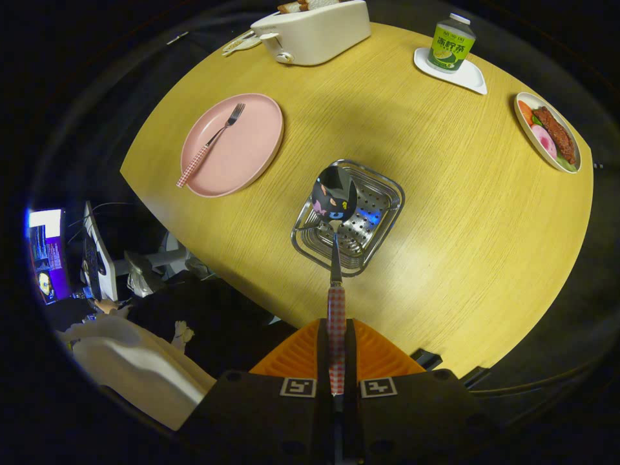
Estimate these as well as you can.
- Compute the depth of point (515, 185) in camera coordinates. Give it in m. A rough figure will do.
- approx. 0.20 m
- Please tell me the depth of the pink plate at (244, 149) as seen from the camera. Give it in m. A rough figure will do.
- approx. 0.31 m
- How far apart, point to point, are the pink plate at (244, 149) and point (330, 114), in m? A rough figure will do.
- approx. 0.15 m
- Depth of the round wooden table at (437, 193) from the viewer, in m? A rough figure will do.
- approx. 0.24 m
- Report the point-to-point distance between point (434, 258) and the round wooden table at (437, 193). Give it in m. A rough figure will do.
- approx. 0.10 m
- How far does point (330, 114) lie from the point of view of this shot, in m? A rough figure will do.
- approx. 0.27 m
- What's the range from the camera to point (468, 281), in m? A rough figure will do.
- approx. 0.23 m
